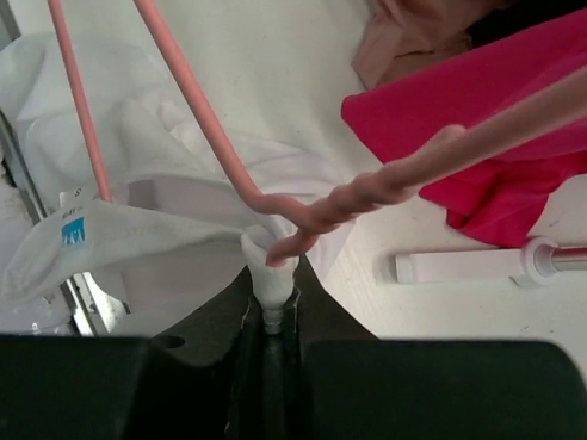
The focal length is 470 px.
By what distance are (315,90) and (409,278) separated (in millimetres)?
205

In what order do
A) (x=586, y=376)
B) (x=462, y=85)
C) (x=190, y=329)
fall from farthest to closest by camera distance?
(x=586, y=376) > (x=462, y=85) > (x=190, y=329)

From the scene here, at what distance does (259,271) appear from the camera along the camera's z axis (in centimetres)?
11.1

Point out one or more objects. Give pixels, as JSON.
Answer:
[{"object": "t-shirt", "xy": [158, 237]}, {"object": "pink wire hanger", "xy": [366, 192]}]

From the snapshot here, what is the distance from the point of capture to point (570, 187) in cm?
56.8

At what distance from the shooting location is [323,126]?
1.501ft

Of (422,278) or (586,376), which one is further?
(586,376)

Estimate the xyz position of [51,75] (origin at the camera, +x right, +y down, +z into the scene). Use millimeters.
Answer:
(-188, -112, 360)

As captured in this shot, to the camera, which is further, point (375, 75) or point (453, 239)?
point (453, 239)

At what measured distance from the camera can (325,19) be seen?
1.529ft

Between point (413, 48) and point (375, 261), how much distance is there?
0.224 metres

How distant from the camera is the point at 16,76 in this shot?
0.358 m

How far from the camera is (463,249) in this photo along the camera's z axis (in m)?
0.503

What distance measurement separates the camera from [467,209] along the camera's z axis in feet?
1.603

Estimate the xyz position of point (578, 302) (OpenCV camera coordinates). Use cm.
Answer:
(34.4, 9.9, 55.8)

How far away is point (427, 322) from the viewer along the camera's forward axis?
48.3cm

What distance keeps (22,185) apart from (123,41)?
0.480 ft
